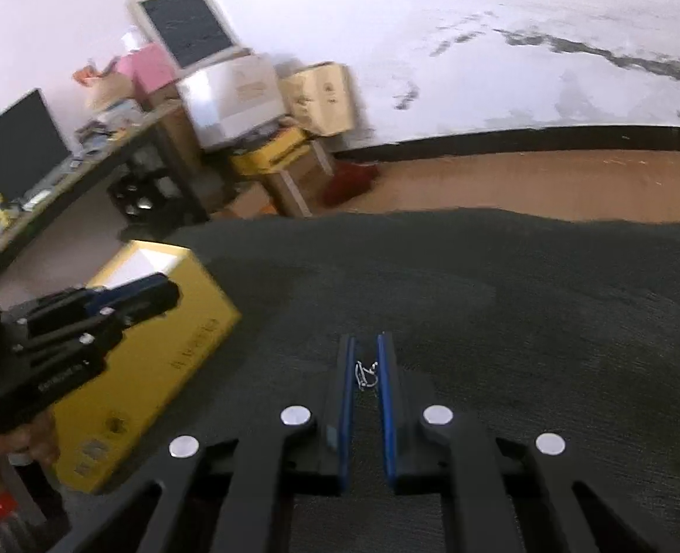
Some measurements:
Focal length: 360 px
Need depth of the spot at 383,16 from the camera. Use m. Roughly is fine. 1.21
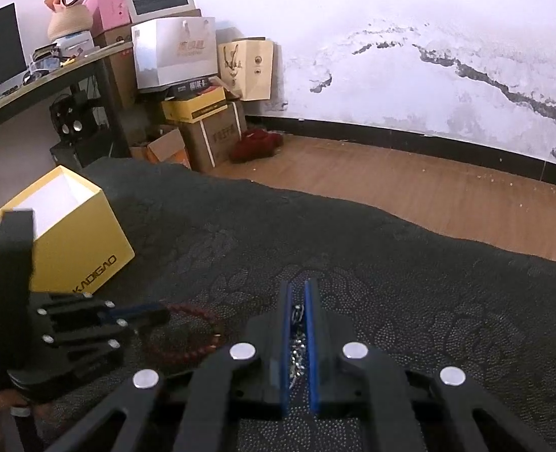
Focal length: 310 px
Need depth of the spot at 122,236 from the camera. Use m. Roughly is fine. 0.36
